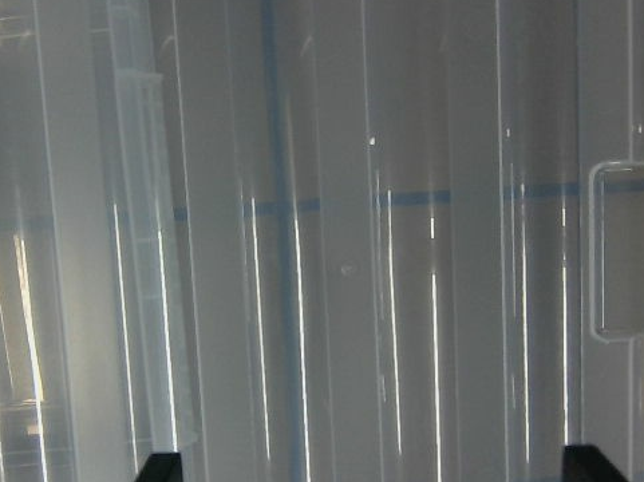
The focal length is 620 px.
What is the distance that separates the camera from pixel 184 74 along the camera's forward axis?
1.481 feet

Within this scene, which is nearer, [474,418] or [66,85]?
[66,85]

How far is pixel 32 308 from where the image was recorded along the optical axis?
45.3cm

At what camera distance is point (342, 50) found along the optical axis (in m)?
0.458

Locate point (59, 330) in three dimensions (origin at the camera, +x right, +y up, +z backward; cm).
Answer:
(-19.2, -6.5, -45.6)

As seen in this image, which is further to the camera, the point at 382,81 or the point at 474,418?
the point at 474,418

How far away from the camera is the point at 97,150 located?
0.441 m

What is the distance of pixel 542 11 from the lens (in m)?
0.465

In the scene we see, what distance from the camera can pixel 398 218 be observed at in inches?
18.64

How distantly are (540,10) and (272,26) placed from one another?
201 millimetres

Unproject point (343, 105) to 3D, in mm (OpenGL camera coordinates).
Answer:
(16, 101, -462)

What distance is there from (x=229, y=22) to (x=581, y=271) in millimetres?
328

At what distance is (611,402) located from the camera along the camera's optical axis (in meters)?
0.501

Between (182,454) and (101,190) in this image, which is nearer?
(101,190)

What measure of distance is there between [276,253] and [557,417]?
261 millimetres

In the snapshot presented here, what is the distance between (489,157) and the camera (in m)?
0.474

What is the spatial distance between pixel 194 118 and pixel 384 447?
29.2 centimetres

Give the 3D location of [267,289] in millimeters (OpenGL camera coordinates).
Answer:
(-42, -37, -472)

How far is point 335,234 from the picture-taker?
0.471 metres

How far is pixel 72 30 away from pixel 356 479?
1.296 feet

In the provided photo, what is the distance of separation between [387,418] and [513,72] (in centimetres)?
28.2
